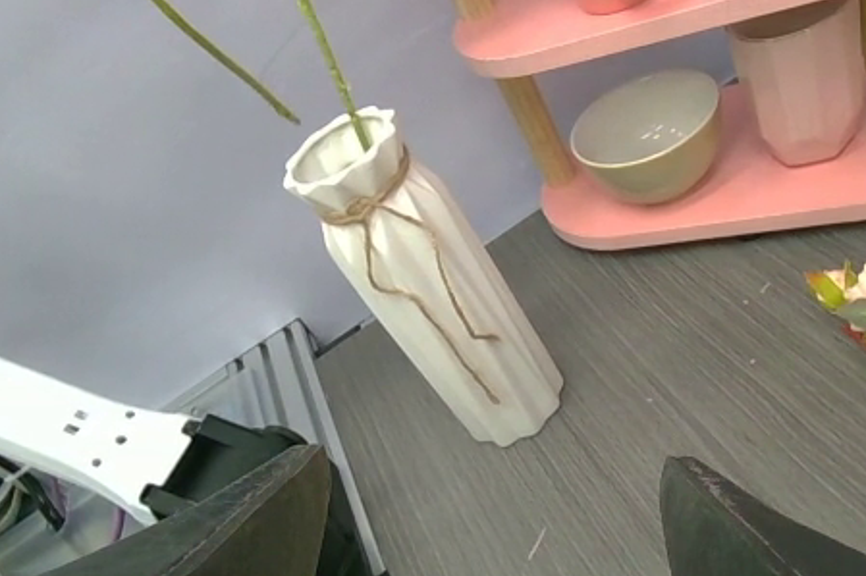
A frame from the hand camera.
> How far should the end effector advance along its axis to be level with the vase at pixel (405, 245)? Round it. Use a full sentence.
Counting only the direction the gripper points, the vase at pixel (405, 245) is ahead of the jaw tips by 24cm.
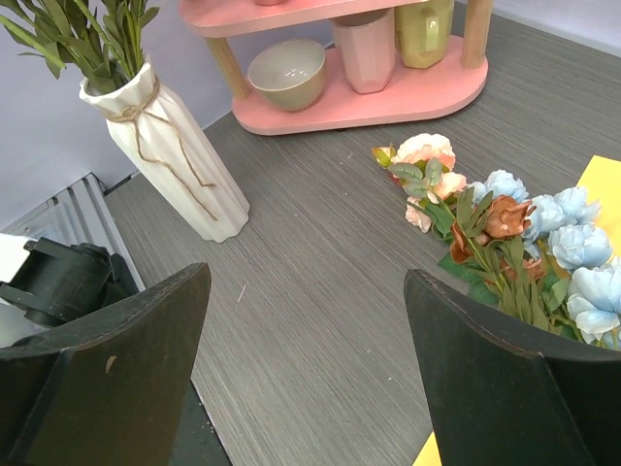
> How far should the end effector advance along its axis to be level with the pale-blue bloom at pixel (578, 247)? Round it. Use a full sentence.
Counting only the direction the gripper points, the pale-blue bloom at pixel (578, 247) is ahead of the jaw tips by 12cm.
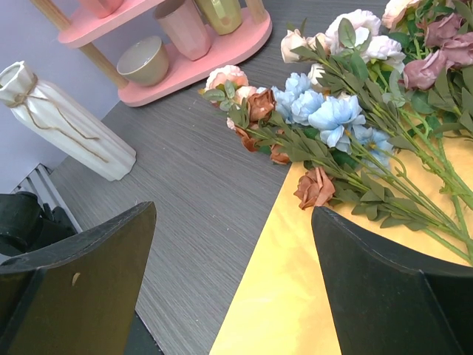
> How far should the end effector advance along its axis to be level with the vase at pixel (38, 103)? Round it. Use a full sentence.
Counting only the direction the gripper points, the vase at pixel (38, 103) is ahead of the jaw tips by 27cm.
